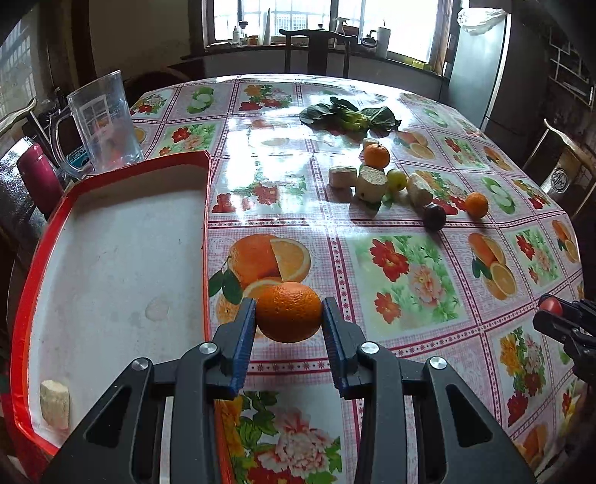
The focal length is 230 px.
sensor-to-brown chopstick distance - Not in view
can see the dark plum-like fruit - Yes
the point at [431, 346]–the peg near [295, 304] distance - Peg not visible
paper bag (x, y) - No paper bag in this image
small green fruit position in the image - [397, 179]
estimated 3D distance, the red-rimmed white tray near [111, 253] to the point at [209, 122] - 265mm
